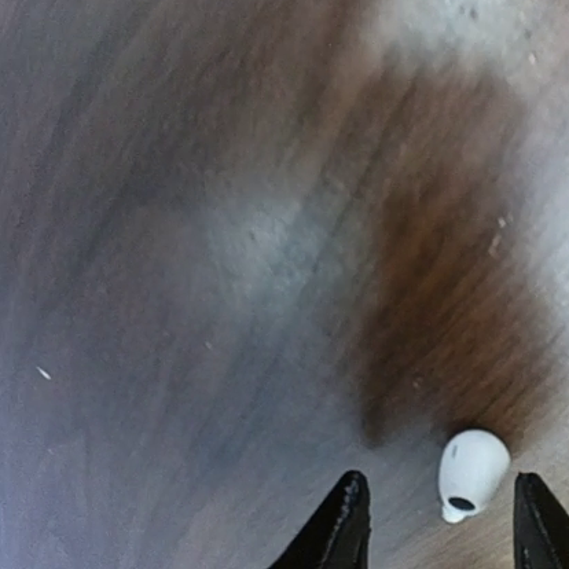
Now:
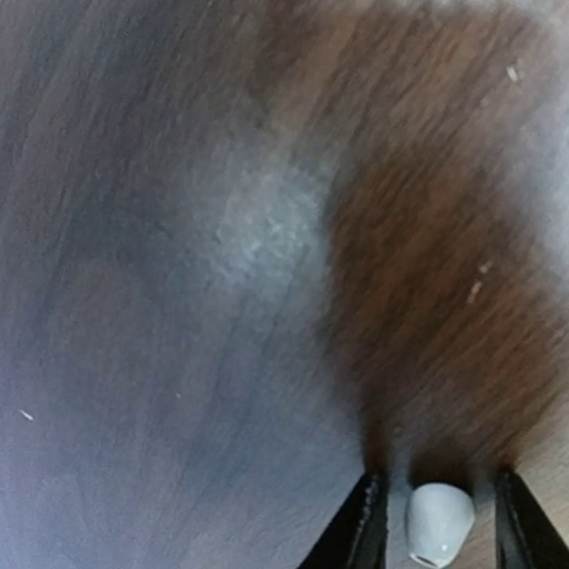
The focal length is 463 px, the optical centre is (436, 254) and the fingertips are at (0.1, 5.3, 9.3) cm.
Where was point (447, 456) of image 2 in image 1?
[461, 412]
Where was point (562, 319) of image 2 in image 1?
out of view
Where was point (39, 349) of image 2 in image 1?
[71, 299]
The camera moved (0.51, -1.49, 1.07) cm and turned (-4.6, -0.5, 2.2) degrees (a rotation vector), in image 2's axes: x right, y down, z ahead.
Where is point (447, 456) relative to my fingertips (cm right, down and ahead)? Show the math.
Same point in image 1: (461, 412)
Lens distortion: too large to triangulate
Depth ≈ 8.8 cm
Right of the camera ≈ 0.2 cm
Down from the camera ≈ 4.1 cm
Offset = (right, down, depth) − fingertips = (0.2, 4.1, 8.8) − (0.1, 5.3, 9.3) = (0.1, -1.2, -0.5) cm
Between the fingers? maybe
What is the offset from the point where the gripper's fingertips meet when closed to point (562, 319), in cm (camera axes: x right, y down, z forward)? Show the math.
Same point in image 1: out of view, so can't triangulate
Depth ≈ 7.4 cm
Right of the camera = (x − centre x) × depth ÷ focal length = (562 − 436) × 7.4 ÷ 463 = 2.0 cm
Down from the camera = (y − centre y) × depth ÷ focal length = (319 − 254) × 7.4 ÷ 463 = 1.0 cm
Offset = (right, down, depth) − fingertips = (2.0, 1.0, 7.4) − (0.1, 5.3, 9.3) = (1.9, -4.3, -1.9) cm
Between the fingers? no
